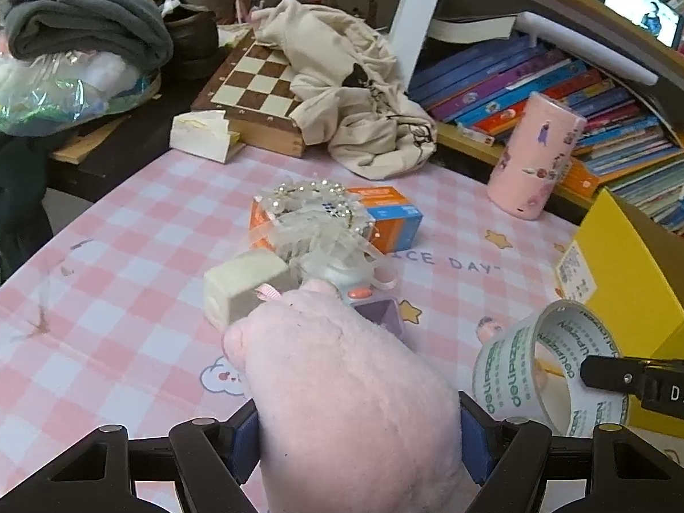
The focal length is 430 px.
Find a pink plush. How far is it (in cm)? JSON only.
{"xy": [345, 390], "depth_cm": 12.4}
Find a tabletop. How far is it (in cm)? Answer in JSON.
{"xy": [105, 315], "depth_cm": 25.9}
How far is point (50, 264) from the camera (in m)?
0.272
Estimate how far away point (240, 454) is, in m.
0.103
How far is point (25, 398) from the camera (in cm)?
19.4
